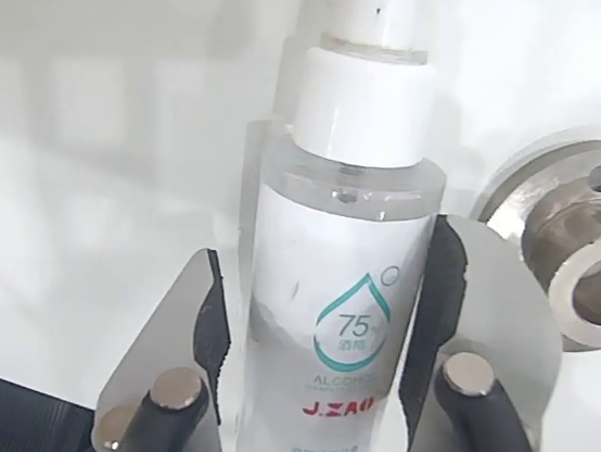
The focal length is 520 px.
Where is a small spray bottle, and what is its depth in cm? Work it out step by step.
Location: (352, 197)
Endpoints: (263, 174), (433, 218)
Span in pixels = √((433 − 263)² + (218 − 174)²) = 176 px
True span ≈ 3.4 cm
Depth = focal length × true span ÷ span in pixels = 520 × 3.4 ÷ 176 = 10.0 cm
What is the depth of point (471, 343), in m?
0.092
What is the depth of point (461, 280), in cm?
9.9
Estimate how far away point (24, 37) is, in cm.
12.4
